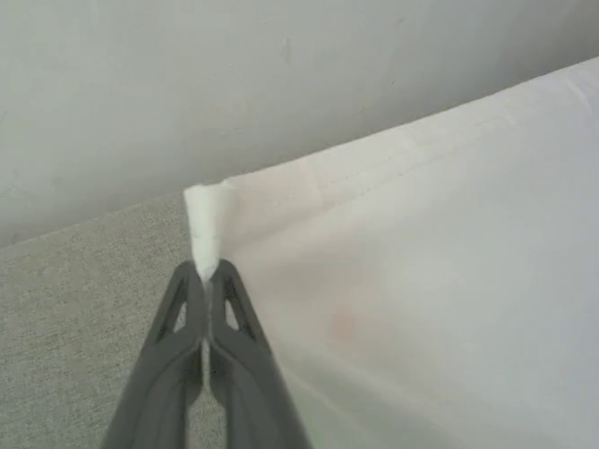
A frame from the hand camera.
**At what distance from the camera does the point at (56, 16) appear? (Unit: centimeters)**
Roughly 25 cm from the viewpoint.

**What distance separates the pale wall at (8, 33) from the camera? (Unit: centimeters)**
Close to 24 cm.

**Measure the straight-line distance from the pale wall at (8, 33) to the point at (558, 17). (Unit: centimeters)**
49 cm or so.

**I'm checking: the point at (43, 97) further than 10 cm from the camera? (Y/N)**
Y

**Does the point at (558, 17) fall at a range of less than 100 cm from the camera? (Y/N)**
Y

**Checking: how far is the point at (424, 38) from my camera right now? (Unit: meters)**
Somewhere near 0.40 m.

